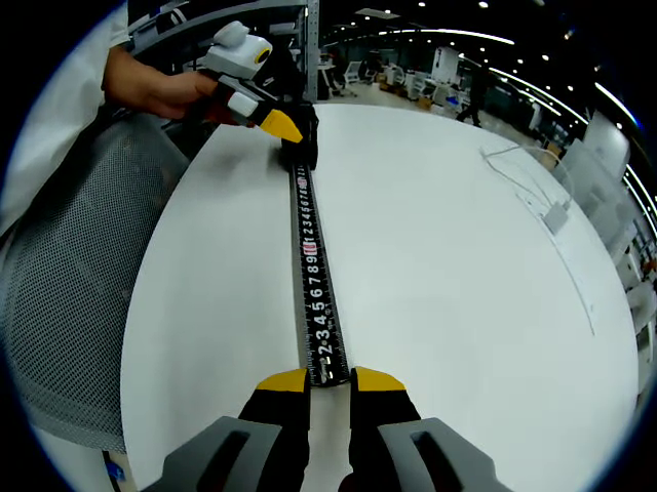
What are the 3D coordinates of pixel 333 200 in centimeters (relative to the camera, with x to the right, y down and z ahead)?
(0.2, -6.1, 21.7)

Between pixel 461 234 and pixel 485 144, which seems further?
pixel 485 144

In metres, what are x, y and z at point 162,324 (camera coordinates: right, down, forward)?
(-0.135, 0.052, 0.131)

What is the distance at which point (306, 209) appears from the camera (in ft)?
0.662

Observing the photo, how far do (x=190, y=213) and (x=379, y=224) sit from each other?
20.1 cm

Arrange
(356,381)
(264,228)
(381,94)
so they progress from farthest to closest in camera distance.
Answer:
(381,94), (264,228), (356,381)

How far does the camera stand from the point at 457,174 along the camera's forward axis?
27.5 cm

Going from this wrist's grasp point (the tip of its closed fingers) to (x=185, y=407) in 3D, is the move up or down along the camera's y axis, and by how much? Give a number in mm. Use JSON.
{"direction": "down", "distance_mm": 41}

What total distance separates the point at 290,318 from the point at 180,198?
21.3 centimetres

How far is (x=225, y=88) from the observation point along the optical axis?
0.174 metres

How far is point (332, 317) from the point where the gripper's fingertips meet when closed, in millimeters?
28

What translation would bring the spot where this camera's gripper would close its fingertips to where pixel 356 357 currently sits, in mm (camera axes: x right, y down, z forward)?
(13, 2, 7)

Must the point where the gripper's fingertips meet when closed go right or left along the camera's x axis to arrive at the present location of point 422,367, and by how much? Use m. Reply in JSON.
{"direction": "right", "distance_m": 0.059}

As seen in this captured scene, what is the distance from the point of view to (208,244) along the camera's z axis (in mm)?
177

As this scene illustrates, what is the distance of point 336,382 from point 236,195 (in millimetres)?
208

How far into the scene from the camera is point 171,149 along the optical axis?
0.887 ft

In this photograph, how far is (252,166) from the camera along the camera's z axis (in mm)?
257

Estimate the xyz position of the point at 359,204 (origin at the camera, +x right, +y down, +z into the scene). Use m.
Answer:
(0.029, -0.056, 0.215)

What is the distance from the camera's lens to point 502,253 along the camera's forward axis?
0.628 ft

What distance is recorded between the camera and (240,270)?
0.541 ft

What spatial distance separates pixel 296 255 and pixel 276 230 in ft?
0.114

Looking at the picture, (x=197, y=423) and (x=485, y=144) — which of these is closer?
(x=197, y=423)

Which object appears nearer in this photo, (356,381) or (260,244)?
(356,381)

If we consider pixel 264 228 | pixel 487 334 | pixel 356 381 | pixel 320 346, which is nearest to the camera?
pixel 356 381

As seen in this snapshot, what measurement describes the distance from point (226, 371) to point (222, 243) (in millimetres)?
111

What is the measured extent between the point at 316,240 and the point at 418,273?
0.090 meters

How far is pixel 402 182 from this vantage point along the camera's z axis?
24.4 cm
